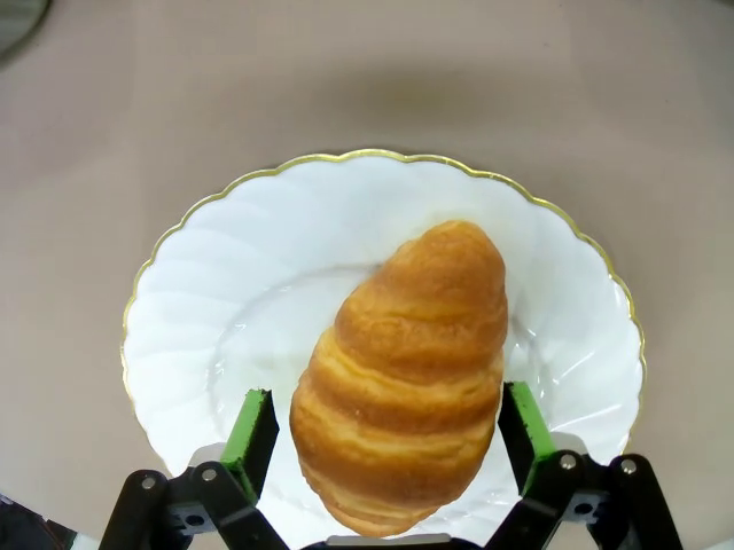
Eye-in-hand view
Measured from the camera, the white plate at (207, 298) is 14 cm away.
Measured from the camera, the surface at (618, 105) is 11 cm away.
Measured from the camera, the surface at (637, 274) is 13 cm away.
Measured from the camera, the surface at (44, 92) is 13 cm away.
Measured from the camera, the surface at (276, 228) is 13 cm away.
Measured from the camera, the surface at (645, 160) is 12 cm away.
